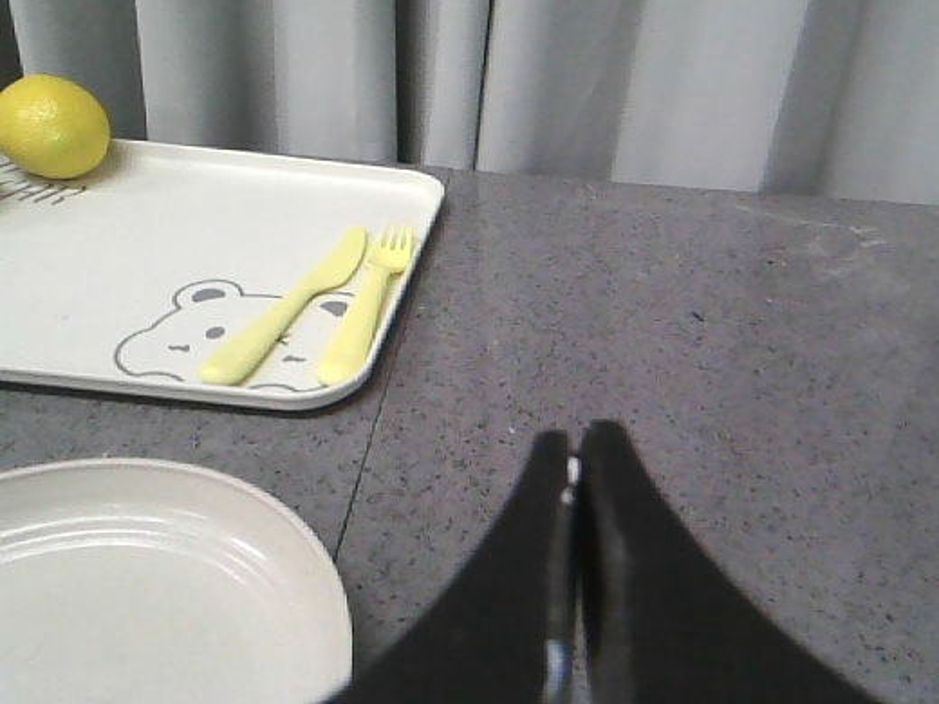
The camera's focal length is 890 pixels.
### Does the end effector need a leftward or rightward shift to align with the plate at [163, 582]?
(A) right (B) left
(B) left

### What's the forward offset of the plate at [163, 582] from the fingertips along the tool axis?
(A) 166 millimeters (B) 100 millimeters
(A) 166 millimeters

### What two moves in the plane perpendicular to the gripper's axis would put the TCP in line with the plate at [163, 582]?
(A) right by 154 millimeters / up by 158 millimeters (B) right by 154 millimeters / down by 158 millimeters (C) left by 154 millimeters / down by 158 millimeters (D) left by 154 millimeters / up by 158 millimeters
(C) left by 154 millimeters / down by 158 millimeters

